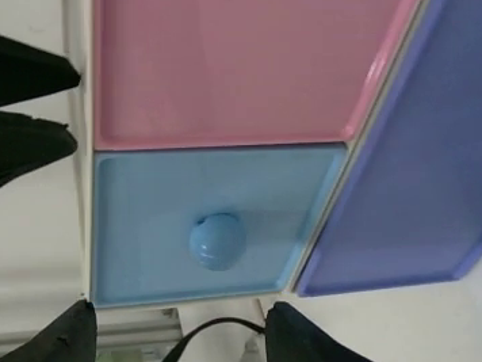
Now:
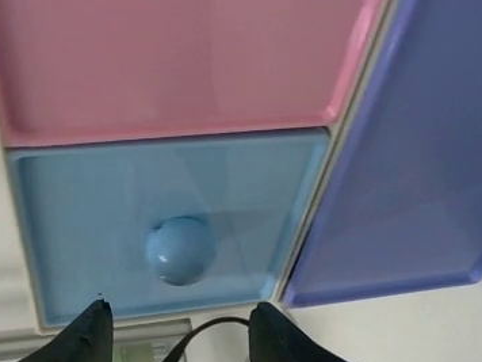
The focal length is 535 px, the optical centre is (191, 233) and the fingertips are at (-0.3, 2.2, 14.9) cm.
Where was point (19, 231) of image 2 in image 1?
[90, 222]
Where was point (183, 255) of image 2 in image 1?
[219, 245]
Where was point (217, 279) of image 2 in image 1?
[244, 268]
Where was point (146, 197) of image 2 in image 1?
[194, 195]
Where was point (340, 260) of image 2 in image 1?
[347, 255]
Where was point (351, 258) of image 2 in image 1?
[356, 253]
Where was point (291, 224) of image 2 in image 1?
[309, 222]
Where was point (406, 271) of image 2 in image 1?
[401, 267]
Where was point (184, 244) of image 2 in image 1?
[221, 236]
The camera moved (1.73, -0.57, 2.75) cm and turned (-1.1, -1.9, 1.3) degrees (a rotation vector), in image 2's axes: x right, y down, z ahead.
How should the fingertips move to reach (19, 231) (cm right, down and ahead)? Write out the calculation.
In image 1: (90, 222)
Lens distortion: small
With the camera's turn undone = (90, 222) rotated by (1.1, 1.9, -1.3) degrees = (108, 214)
Shift in x = 108 - 19 = 89 px
Pixels from centre = 108 - 191 = -83 px
Depth = (focal length * move right - pixels from centre * move ahead) / shift = (535 * 1.73 - (-83) * 2.75) / 89 = (925.55 - (-228.25)) / 89 = 1153.8 / 89 = 13.0 cm
Right of the camera = (x - centre x) * depth / focal length = (19 - 191) * 13.0 / 535 = -4.2 cm
Down from the camera = (y - centre y) * depth / focal length = (231 - 233) * 13.0 / 535 = 0.0 cm
Offset = (right, down, depth) - fingertips = (-4.2, 0.0, 13.0) - (-0.3, 2.2, 14.9) = (-3.9, -2.2, -1.9) cm
Would closing now pinch that exact spot? no
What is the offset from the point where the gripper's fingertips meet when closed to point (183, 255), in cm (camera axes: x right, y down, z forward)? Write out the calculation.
In image 1: (219, 245)
Lens distortion: small
With the camera's turn undone = (219, 245) rotated by (1.1, 1.9, -1.3) degrees = (237, 234)
Shift in x = 237 - 183 = 54 px
Pixels from centre = 237 - 191 = 46 px
Depth = (focal length * move right - pixels from centre * move ahead) / shift = (535 * 1.73 - 46 * 2.75) / 54 = (925.55 - 126.5) / 54 = 799.05 / 54 = 14.8 cm
Right of the camera = (x - centre x) * depth / focal length = (183 - 191) * 14.8 / 535 = -0.2 cm
Down from the camera = (y - centre y) * depth / focal length = (255 - 233) * 14.8 / 535 = 0.6 cm
Offset = (right, down, depth) - fingertips = (-0.2, 0.6, 14.8) - (-0.3, 2.2, 14.9) = (0.1, -1.6, -0.1) cm
Would closing now pinch that exact spot? maybe
